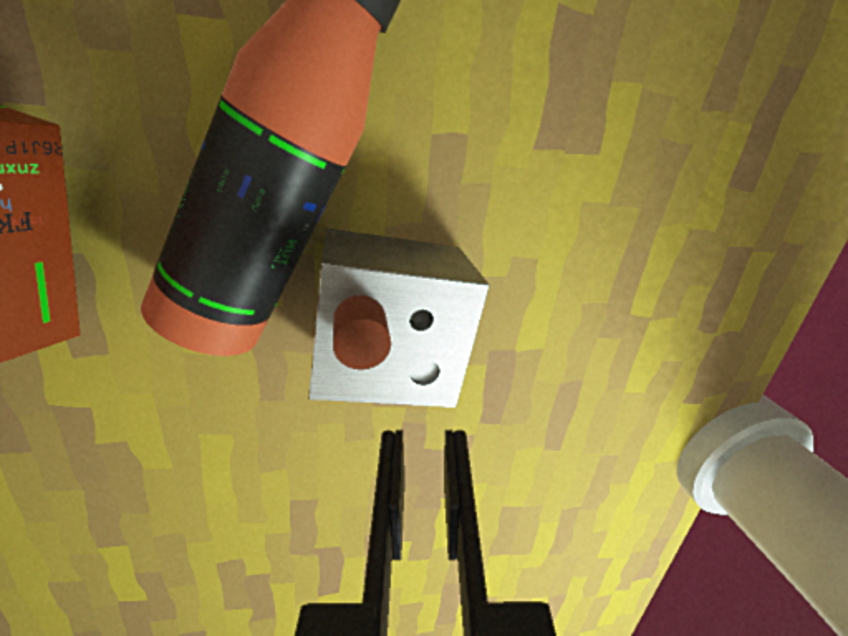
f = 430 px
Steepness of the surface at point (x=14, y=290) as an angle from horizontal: 61°
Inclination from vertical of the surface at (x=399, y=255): 0°
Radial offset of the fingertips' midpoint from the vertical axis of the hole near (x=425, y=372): 1 cm
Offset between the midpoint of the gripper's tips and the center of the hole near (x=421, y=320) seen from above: 2 cm
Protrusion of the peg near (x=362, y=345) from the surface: 2 cm
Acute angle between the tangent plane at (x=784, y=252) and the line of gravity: 90°
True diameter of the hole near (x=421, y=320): 1 cm
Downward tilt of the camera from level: 62°
